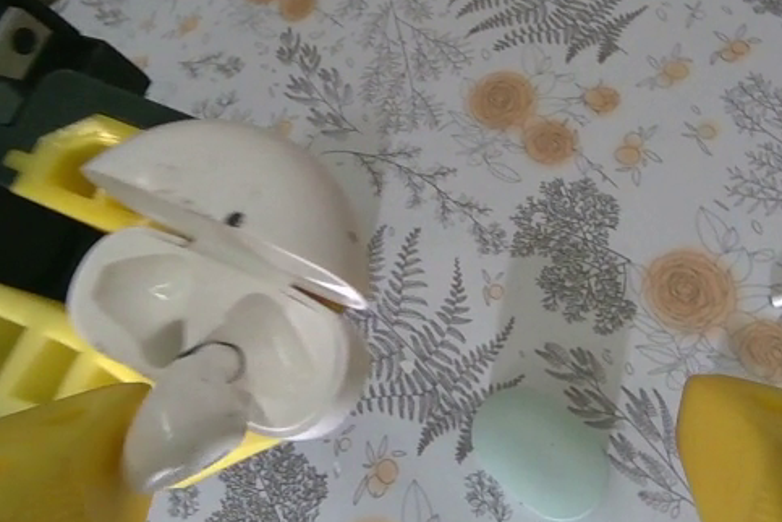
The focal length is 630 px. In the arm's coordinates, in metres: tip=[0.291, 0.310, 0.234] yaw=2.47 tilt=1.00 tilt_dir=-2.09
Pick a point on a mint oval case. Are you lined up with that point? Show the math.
Mint oval case: at (541, 449)
Going straight down, the gripper lands at: (532, 497)
Error right in the image: about 0.006 m
Error up in the image: about 0.018 m
Image right, in the arm's axes = (cos(yaw), sin(yaw)) = (cos(2.47), sin(2.47)) = (-0.783, 0.622)
Image up, in the arm's axes = (-sin(yaw), cos(yaw)) = (-0.622, -0.783)
Move = error right * image right + error up * image up = 0.006 * (-0.783, 0.622) + 0.018 * (-0.622, -0.783) = (-0.016, -0.010) m
Goal = tip + move = (0.291, 0.310) + (-0.016, -0.010) = (0.275, 0.300) m
Distance to move = sqrt((-0.016)^2 + (-0.010)^2) = 0.019 m
Lined up (within 0.02 m)? 0.019 < 0.02, so yes
